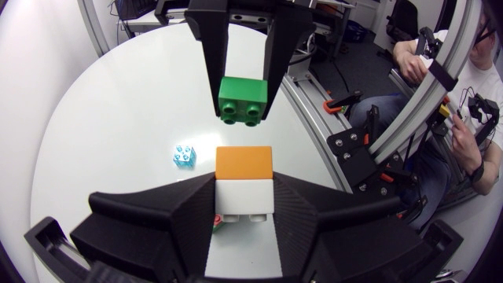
Measured across, the small green plastic duplo brick at (242,99) comes to 0.030 metres.
